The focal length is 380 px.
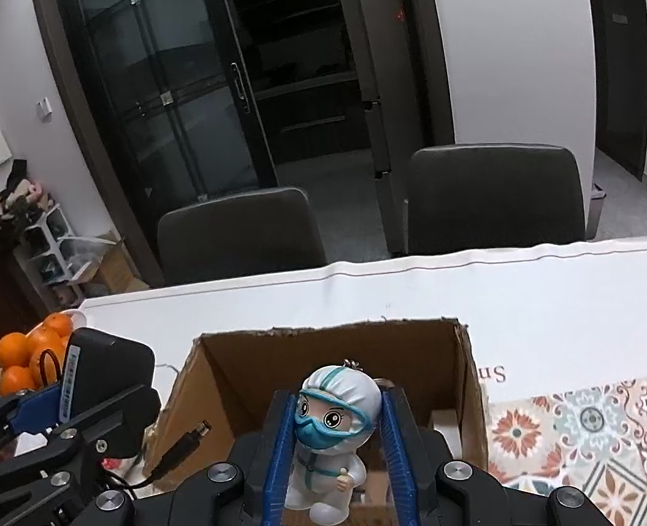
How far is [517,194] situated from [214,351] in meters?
0.646

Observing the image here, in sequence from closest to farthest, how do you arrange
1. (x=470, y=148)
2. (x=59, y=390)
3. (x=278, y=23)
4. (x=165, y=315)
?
(x=59, y=390), (x=165, y=315), (x=470, y=148), (x=278, y=23)

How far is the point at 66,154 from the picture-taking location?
1466 millimetres

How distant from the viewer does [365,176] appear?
9.229ft

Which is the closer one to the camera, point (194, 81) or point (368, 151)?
point (194, 81)

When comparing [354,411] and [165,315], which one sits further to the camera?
[165,315]

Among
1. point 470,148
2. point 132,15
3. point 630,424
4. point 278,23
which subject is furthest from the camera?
point 278,23

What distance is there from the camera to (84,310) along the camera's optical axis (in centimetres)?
75.8

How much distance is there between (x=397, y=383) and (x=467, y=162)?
54.5 cm

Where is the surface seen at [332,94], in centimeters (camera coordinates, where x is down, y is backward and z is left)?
(-144.3, -300.2, -6.8)

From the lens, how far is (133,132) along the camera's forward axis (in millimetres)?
1514

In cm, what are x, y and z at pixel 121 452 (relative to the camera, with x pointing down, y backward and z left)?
(7.3, -12.2, 8.2)

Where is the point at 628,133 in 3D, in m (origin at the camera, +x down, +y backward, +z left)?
(-1.123, -2.161, -2.393)

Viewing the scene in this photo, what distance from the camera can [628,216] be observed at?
5.768 ft

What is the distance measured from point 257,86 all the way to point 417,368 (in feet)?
10.911

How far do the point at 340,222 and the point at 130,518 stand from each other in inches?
89.33

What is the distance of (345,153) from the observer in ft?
10.747

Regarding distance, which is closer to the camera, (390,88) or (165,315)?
(165,315)

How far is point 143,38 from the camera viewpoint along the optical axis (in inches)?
49.51

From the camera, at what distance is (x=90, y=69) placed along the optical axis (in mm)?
1316

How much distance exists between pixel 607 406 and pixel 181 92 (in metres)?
1.664

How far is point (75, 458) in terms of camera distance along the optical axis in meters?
0.091

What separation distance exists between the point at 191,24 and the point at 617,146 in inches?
125.58
